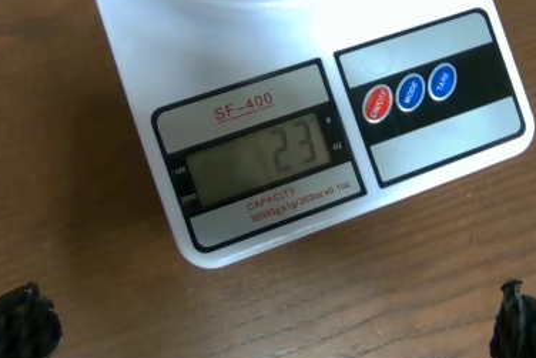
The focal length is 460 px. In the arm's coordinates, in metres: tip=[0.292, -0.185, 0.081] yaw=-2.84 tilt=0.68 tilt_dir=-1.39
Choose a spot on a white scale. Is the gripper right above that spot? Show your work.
White scale: pixel (324, 87)
Where the gripper would land: (252, 291)
Gap right in the picture: about 0.024 m
Gap up in the picture: about 0.076 m
Picture right, in the arm's axes = (cos(yaw), sin(yaw)) = (cos(-2.84), sin(-2.84)) = (-0.955, -0.297)
Picture up, in the arm's axes = (-sin(yaw), cos(yaw)) = (0.297, -0.955)
Move = gap right * picture right + gap up * picture up = 0.024 * (-0.955, -0.297) + 0.076 * (0.297, -0.955) = (0.000, -0.080) m
New position = tip + move = (0.292, -0.185) + (0.000, -0.080) = (0.292, -0.265) m
Length of the move = sqrt(0.000^2 + (-0.080)^2) = 0.080 m
Lined up (within 0.02 m)? 0.080 >= 0.02, so no
